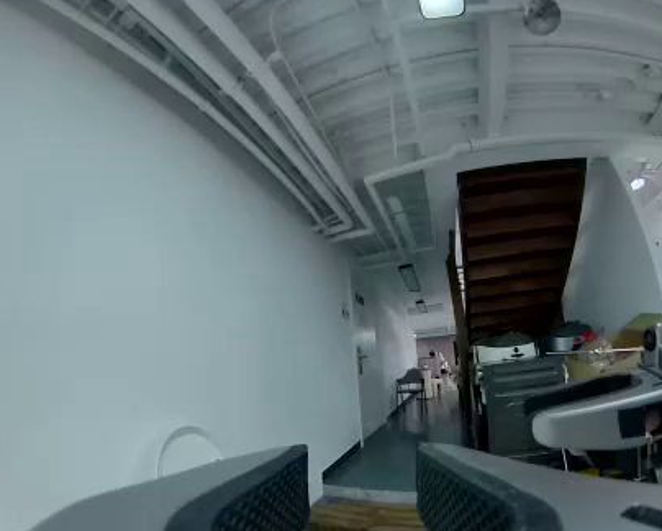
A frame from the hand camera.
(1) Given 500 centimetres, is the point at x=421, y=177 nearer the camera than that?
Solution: yes
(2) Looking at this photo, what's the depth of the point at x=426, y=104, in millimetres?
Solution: 1621 millimetres
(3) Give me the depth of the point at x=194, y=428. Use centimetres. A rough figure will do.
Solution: 81 centimetres
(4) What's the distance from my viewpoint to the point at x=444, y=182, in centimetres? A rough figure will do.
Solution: 203 centimetres
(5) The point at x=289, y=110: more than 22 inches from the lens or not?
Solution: yes
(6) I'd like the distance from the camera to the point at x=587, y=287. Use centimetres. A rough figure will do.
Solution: 185 centimetres
